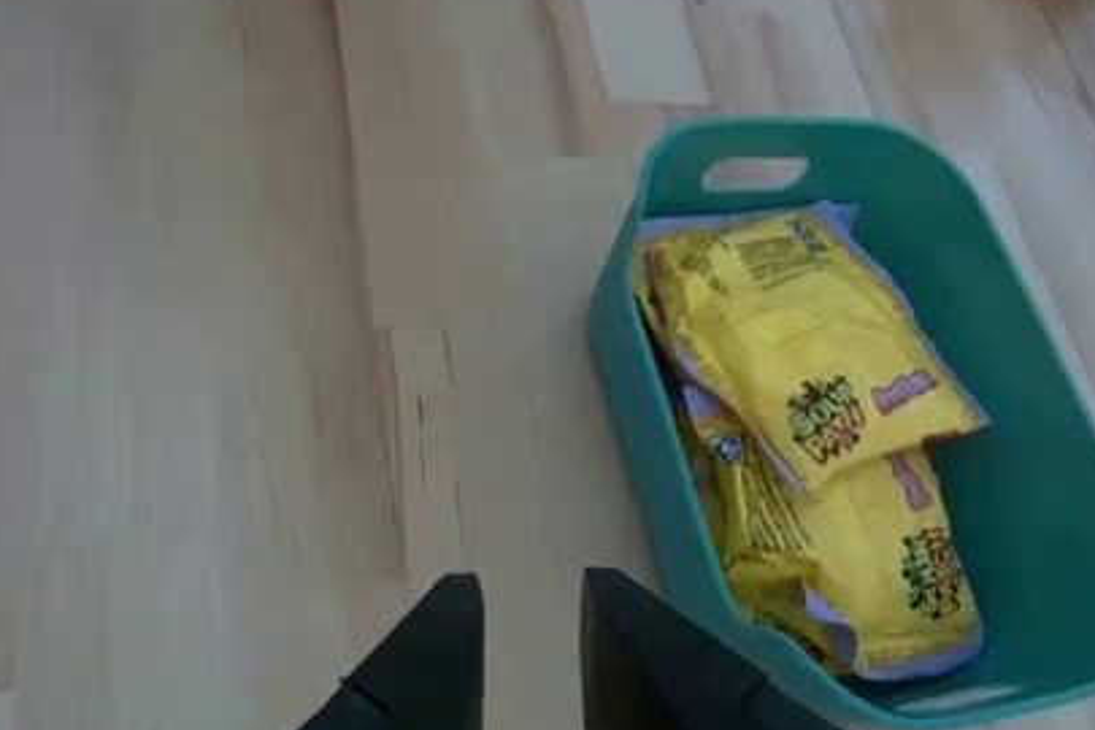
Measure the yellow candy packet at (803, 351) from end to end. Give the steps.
True span ≈ 7.3 cm
Edges: (720, 231), (877, 458)
Span in the image = sqrt((877 - 720)^2 + (458 - 231)^2) = 276 px
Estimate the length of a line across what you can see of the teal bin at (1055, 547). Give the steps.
True span ≈ 11.2 cm
Edges: (638, 493), (1056, 354)
Span in the image = sqrt((1056 - 638)^2 + (493 - 354)^2) = 441 px
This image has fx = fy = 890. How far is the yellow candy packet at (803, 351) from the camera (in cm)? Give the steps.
Distance = focal length * true span / span in the image = 890 * 7.3 / 276 = 23.5 cm
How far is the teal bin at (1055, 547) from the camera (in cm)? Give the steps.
Distance = focal length * true span / span in the image = 890 * 11.2 / 441 = 22.6 cm
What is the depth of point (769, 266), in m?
0.238
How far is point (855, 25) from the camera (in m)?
0.354
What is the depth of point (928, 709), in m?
0.194
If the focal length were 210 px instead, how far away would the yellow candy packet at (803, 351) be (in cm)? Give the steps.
Distance = focal length * true span / span in the image = 210 * 7.3 / 276 = 5.6 cm
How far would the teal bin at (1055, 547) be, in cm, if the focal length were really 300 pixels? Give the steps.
Distance = focal length * true span / span in the image = 300 * 11.2 / 441 = 7.6 cm
